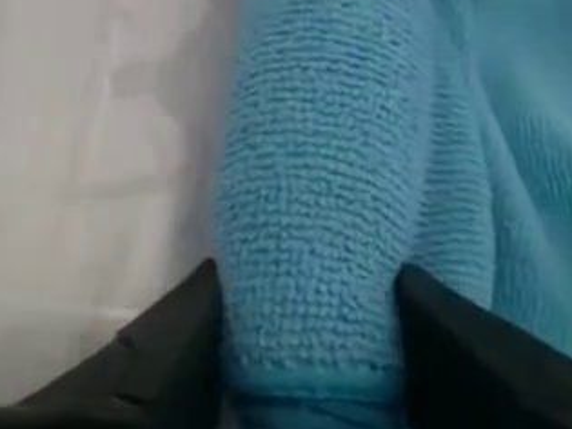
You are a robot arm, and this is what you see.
Could you figure out which of the towel at (329, 144) and pixel (458, 119) is farther away? -> pixel (458, 119)
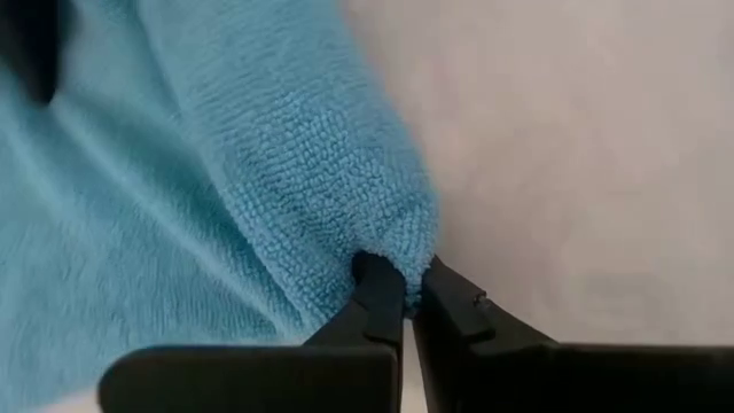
Could you figure out which of the towel at (229, 172) and pixel (268, 373) is farther away? -> the towel at (229, 172)
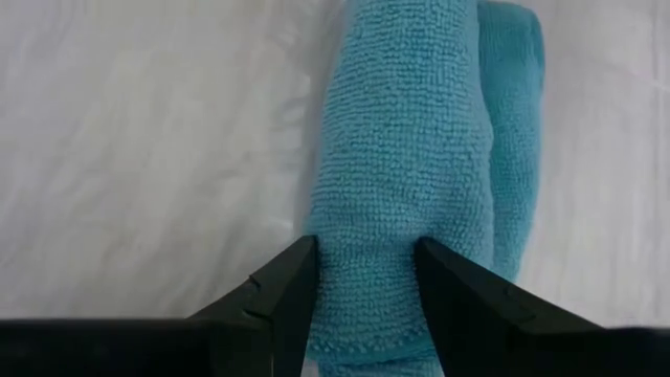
Could you figure out which of the cloth at (403, 178) and pixel (271, 311) is farther away? -> the cloth at (403, 178)
